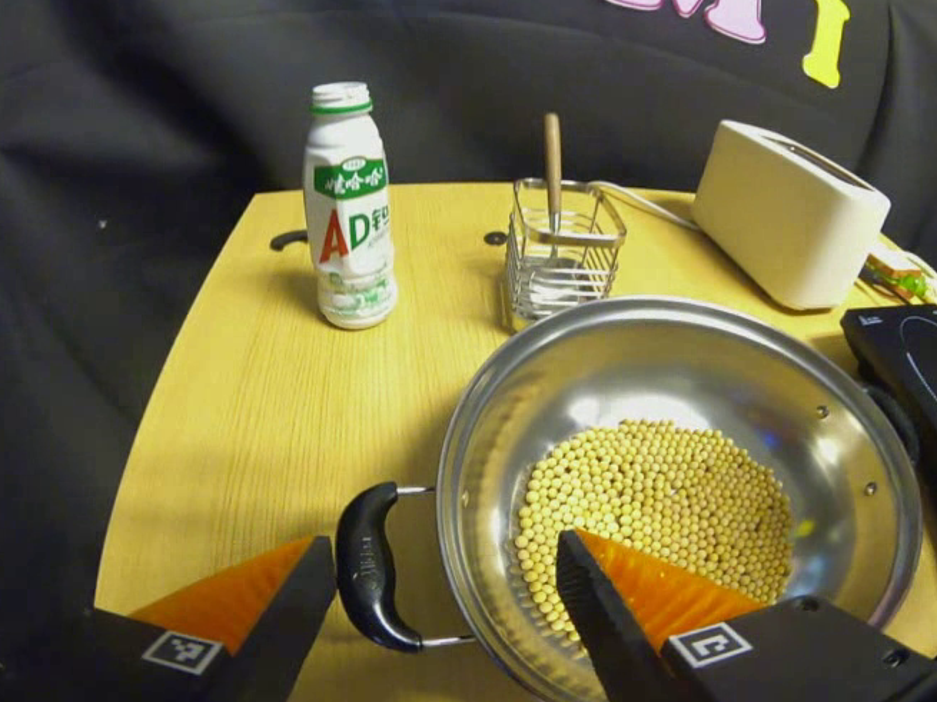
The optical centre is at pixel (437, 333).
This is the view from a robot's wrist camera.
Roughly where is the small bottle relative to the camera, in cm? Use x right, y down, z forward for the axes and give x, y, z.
(-5.4, -12.1, 26.1)
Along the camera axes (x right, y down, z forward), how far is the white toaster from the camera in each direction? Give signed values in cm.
(36.0, -13.9, 34.2)
